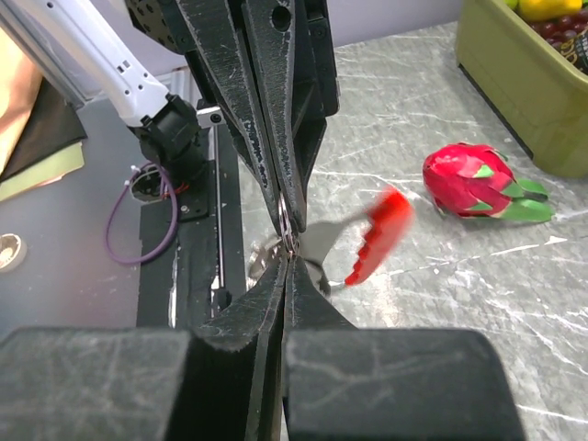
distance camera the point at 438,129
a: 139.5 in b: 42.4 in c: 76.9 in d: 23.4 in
d
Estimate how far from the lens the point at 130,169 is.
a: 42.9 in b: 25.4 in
b
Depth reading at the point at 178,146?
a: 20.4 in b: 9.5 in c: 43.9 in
a
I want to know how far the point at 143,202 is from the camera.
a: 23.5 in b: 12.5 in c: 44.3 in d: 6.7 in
a
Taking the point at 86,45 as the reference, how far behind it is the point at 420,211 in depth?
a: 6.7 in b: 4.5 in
b
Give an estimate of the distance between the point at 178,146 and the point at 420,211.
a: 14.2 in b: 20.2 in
a
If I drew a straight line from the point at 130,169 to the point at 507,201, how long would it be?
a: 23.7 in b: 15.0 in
a
